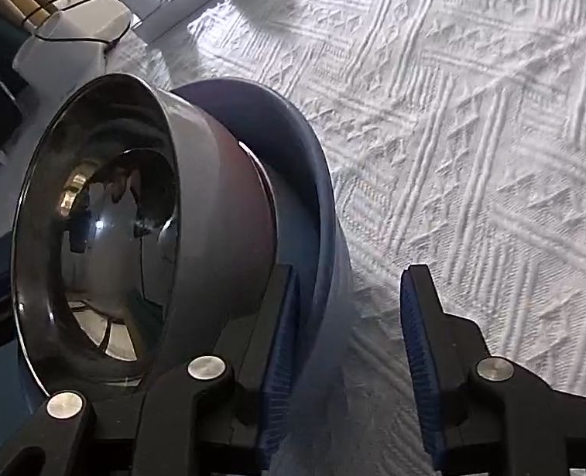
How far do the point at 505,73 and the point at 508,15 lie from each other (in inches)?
1.68

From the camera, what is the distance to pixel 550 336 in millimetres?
155

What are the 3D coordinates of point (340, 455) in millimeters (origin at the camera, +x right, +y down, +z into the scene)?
(17, 91, 183)

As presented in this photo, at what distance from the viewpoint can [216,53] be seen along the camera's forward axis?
35.0 cm

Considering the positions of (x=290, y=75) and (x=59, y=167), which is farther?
(x=290, y=75)

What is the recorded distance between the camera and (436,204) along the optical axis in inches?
7.97

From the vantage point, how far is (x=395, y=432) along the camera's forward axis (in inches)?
6.90

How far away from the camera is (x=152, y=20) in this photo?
1.326ft

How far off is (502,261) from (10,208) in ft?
1.540

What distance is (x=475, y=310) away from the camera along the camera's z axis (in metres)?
0.176

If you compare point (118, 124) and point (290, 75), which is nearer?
point (118, 124)

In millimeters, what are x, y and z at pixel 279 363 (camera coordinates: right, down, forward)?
(-3, 24, 89)

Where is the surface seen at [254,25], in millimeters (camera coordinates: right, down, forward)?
(-33, -161, 339)

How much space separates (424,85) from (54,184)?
0.183 meters

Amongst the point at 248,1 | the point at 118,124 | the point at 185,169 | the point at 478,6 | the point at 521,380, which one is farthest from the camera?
the point at 248,1

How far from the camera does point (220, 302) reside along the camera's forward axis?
116mm

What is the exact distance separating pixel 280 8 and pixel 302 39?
2.06 inches

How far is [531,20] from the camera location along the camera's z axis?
0.204m

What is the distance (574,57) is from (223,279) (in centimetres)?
18.8

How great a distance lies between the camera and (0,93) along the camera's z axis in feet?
1.548

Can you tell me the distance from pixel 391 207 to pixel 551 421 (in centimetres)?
15.8

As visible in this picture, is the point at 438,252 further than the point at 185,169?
Yes

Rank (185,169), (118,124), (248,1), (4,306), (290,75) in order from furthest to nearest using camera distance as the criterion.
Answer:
(248,1)
(290,75)
(4,306)
(118,124)
(185,169)
